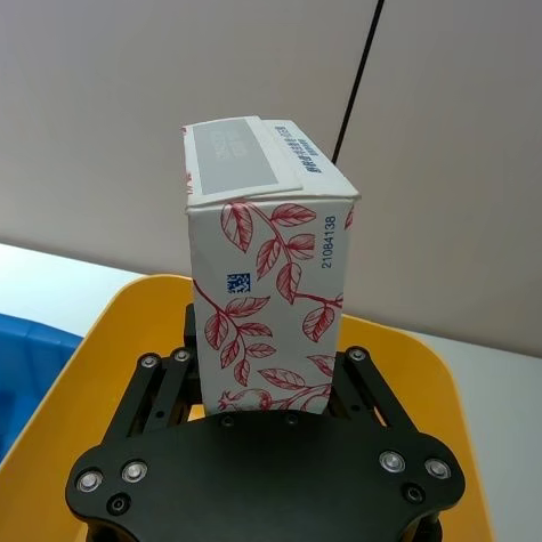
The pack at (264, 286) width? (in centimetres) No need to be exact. 4cm
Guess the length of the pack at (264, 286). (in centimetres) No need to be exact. 9cm
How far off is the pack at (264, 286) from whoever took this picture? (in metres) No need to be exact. 0.10m
